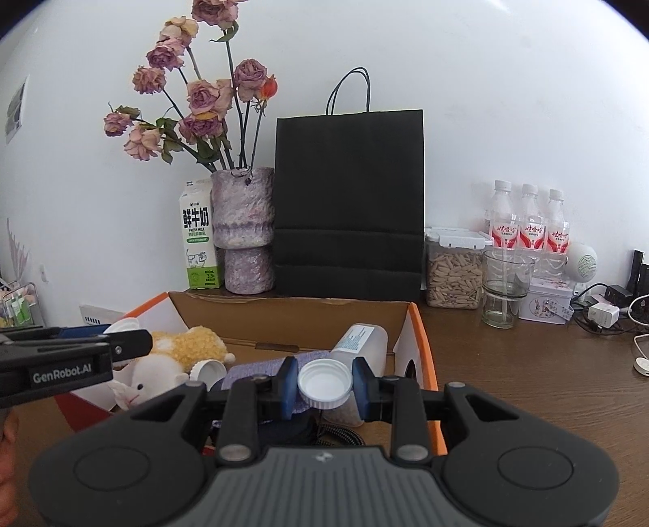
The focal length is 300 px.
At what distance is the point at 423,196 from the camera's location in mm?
424

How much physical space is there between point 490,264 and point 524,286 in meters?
0.07

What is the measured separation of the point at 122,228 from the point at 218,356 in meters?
0.72

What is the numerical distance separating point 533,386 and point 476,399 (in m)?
0.28

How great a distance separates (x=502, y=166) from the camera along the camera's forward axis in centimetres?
47.0

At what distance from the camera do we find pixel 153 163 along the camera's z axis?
65.5cm

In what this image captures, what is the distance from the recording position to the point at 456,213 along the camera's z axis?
53.0cm

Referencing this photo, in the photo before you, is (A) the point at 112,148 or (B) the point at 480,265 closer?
(B) the point at 480,265

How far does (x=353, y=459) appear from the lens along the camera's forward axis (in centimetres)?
5.4

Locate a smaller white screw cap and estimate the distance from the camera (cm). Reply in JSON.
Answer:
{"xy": [325, 384], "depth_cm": 12.5}

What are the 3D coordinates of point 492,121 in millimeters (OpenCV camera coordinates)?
(320, -329, 444)

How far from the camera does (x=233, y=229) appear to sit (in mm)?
521

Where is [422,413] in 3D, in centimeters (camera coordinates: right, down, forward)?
(2.6, 3.2, 7.3)

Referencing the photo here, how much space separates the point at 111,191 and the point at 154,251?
0.878 feet

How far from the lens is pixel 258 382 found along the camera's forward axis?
0.10 m

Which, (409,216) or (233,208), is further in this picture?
(233,208)

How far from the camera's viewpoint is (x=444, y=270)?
467mm
